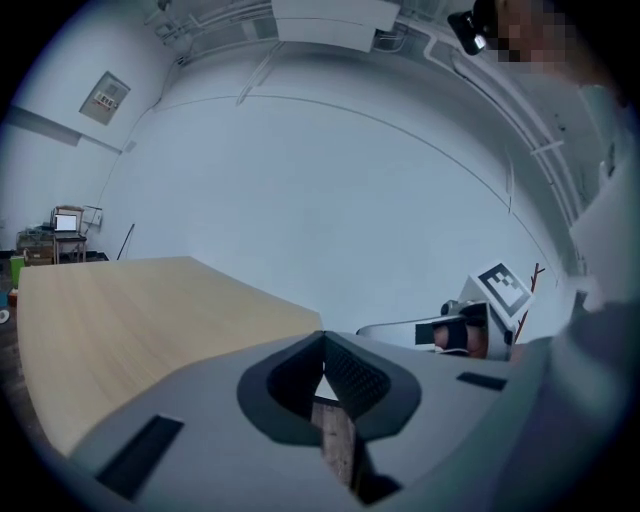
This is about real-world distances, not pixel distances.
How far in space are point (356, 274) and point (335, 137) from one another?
0.882m

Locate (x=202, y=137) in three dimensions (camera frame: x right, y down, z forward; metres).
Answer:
(-0.958, -0.966, 0.842)

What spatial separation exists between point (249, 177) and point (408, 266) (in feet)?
3.757

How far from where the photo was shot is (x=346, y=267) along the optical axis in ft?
2.822

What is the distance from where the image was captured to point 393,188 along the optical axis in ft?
2.726

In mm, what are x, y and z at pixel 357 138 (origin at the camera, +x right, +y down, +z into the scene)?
(239, -768, 820)

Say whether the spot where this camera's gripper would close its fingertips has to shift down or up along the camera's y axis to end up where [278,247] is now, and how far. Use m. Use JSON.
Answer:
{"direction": "up", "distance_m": 0.105}

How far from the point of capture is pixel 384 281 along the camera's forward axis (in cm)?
85.9

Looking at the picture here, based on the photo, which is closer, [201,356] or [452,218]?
[201,356]

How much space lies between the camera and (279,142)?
834mm

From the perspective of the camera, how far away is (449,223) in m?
0.829

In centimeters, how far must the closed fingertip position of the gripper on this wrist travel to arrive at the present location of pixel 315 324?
66.9

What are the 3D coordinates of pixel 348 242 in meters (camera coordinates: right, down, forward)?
(0.159, -0.080, 0.853)

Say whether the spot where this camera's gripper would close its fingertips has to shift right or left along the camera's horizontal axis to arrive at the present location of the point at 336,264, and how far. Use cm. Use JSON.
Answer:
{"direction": "right", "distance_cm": 8.3}

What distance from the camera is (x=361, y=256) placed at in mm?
855

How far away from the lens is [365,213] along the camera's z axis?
84.3 centimetres

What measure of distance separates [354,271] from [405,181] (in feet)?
2.164

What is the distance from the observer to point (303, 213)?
0.852 meters

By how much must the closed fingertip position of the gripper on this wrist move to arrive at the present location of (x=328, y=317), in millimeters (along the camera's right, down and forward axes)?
(39, 318, 766)

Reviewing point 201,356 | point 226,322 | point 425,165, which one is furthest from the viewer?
point 425,165

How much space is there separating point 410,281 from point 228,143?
61.77 inches

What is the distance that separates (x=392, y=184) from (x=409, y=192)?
0.123 metres

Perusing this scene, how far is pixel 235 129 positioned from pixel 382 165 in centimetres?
108.7

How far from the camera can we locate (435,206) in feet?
2.714

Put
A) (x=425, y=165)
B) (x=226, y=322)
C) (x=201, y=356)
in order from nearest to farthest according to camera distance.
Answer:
1. (x=201, y=356)
2. (x=226, y=322)
3. (x=425, y=165)

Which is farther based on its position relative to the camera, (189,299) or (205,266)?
(205,266)
